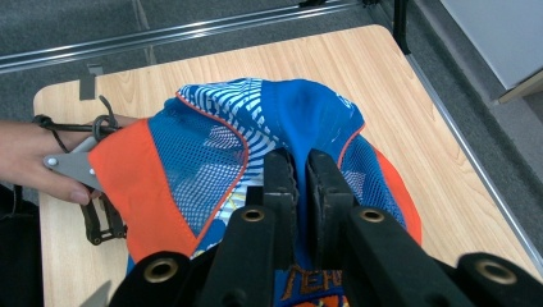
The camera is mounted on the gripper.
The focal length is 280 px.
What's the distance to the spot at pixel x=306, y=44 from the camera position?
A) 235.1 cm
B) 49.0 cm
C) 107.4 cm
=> B
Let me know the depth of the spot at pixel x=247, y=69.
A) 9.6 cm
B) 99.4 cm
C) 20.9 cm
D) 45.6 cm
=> D
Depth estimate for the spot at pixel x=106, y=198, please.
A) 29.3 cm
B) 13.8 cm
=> A
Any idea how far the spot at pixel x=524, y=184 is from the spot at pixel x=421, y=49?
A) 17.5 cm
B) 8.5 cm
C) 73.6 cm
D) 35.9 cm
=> C
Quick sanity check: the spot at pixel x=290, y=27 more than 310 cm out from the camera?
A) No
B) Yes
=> A
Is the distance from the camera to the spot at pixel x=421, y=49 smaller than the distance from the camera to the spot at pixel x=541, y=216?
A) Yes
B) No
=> B
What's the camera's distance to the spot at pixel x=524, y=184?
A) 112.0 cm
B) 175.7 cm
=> A
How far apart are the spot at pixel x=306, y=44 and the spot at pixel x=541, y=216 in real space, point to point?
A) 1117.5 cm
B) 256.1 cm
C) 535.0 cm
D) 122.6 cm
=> D
